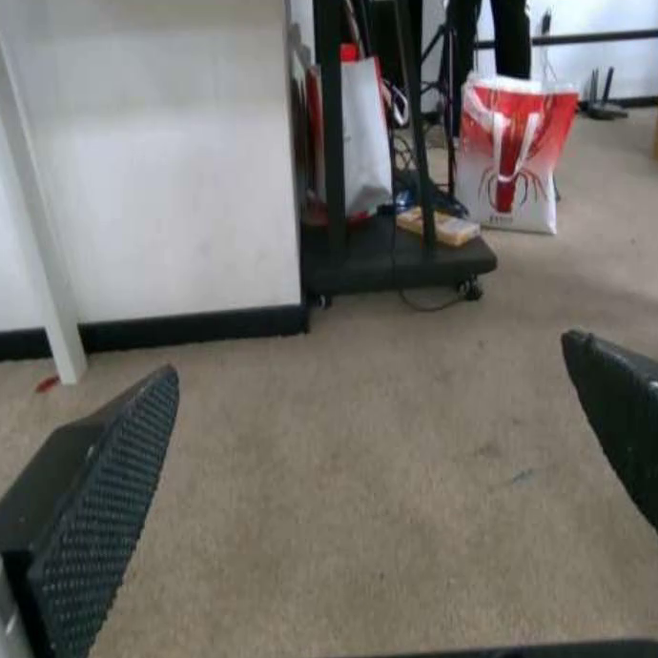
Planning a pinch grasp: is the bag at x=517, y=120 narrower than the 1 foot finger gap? Yes.
